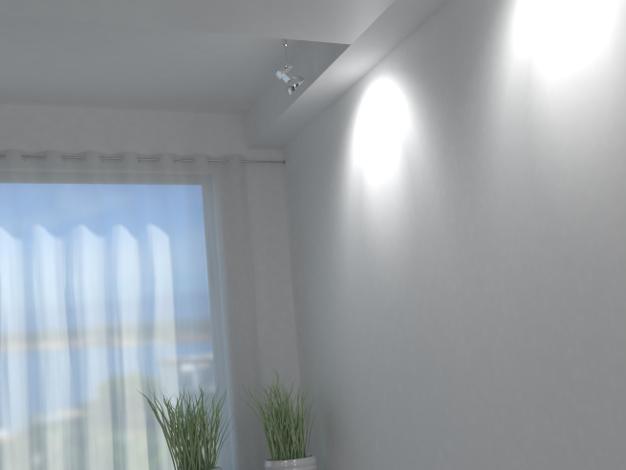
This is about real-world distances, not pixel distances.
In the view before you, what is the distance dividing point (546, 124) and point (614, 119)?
46 cm

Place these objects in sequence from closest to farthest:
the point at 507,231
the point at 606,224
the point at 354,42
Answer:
the point at 606,224
the point at 507,231
the point at 354,42

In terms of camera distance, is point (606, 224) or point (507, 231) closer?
point (606, 224)

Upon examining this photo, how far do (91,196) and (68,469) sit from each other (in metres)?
2.05

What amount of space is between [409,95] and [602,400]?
2336 mm

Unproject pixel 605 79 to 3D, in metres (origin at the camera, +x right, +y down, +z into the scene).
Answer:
(1.21, -0.64, 3.47)

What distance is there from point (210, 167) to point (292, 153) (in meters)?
0.69

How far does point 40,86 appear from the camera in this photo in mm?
6374

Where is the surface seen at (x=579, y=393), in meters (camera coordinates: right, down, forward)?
(1.17, 0.70, 3.63)

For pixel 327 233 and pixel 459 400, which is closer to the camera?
pixel 459 400

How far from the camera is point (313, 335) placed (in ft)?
22.2

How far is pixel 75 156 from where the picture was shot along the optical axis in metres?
6.76

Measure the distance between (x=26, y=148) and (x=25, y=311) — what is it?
1263 mm

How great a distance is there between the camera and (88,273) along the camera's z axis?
260 inches

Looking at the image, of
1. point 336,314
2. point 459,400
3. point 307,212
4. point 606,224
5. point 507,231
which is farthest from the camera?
point 307,212

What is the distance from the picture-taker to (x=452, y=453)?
4689 millimetres

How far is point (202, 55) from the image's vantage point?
600 centimetres

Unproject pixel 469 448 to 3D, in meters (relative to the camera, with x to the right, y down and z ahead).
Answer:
(0.85, 1.16, 4.51)

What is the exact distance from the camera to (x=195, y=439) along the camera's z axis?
6.02 metres

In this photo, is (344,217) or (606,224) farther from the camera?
(344,217)

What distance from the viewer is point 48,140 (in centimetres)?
675

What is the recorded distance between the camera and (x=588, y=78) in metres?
3.57

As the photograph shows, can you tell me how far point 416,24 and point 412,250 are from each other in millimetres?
1324
